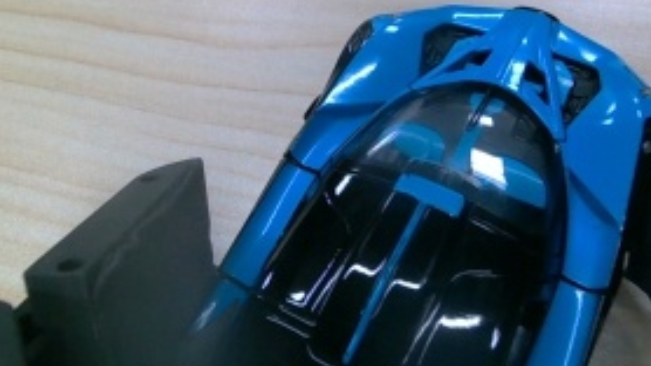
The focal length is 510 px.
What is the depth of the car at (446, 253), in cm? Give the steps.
True size ≈ 5.4 cm
Edge pixels: (267, 187), (605, 313)
Size in the image = sqrt((605 - 267)^2 + (313 - 187)^2) = 361 px
Depth = focal length * true size / size in the image = 510 * 5.4 / 361 = 7.6 cm
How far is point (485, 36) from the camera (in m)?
0.086
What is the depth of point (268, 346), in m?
0.071
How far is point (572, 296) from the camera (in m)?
0.072
